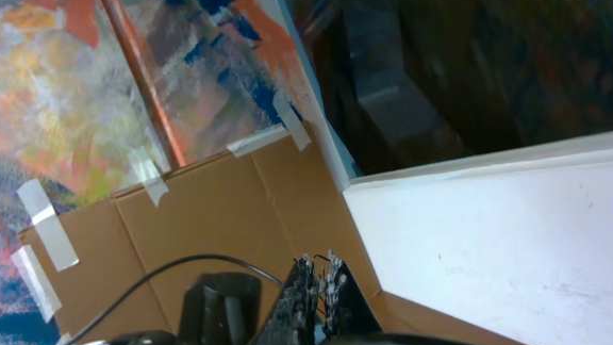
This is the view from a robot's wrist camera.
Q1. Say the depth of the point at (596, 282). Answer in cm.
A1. About 49.7 cm.

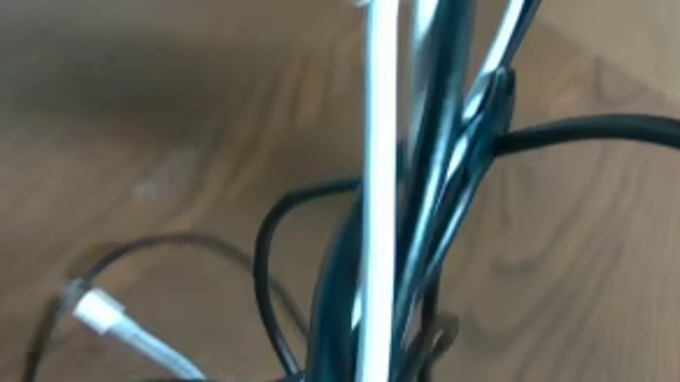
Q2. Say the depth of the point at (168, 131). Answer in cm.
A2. About 55.1 cm.

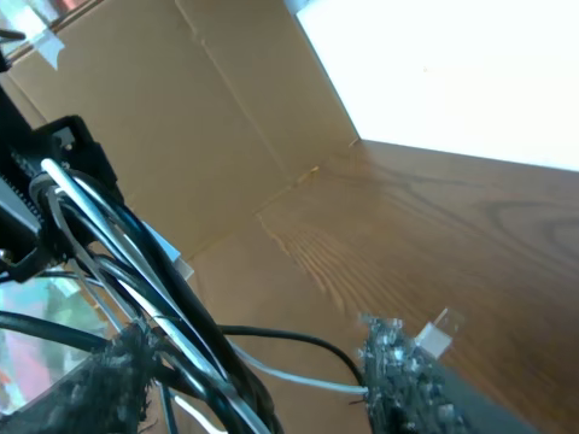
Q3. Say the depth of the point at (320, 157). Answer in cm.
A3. About 102.5 cm.

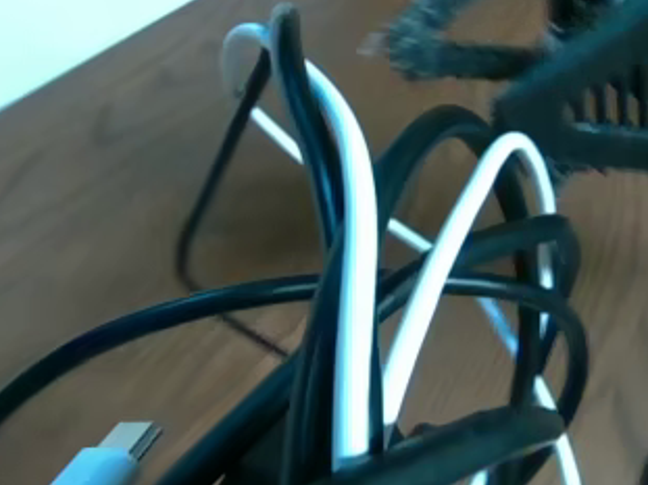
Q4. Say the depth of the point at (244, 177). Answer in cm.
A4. About 55.3 cm.

